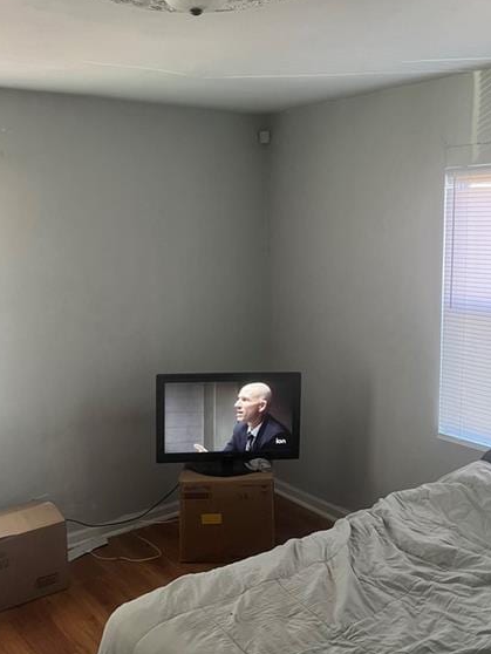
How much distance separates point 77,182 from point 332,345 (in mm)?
1697

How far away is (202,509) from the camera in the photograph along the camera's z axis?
3423 millimetres

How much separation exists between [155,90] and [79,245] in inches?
35.3

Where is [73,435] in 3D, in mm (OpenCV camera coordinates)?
(-937, 588, 3613)

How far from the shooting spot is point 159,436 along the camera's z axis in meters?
3.51

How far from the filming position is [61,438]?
3.57 m

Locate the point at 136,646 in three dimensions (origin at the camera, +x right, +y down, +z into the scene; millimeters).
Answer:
(-320, 936, 1970)

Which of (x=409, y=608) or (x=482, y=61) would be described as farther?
(x=482, y=61)

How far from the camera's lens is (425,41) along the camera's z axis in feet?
7.67

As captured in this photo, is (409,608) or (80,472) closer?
(409,608)

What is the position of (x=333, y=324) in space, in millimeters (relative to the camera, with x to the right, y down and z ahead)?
(515, -18, 3850)

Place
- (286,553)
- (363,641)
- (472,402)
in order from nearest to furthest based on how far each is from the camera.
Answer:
(363,641) < (286,553) < (472,402)

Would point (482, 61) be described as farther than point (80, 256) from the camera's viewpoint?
No

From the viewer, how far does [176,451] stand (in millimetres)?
3536

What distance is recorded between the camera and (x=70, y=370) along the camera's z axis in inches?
140

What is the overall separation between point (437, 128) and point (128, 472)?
2518 millimetres

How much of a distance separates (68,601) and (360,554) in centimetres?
154

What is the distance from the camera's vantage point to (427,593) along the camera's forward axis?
217cm

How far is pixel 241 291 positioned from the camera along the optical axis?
421cm

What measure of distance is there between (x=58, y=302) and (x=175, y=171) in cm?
103

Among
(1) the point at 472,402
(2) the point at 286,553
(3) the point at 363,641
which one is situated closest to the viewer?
(3) the point at 363,641

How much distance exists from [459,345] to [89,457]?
6.80 ft

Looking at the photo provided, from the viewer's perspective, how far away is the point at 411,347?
11.1 feet
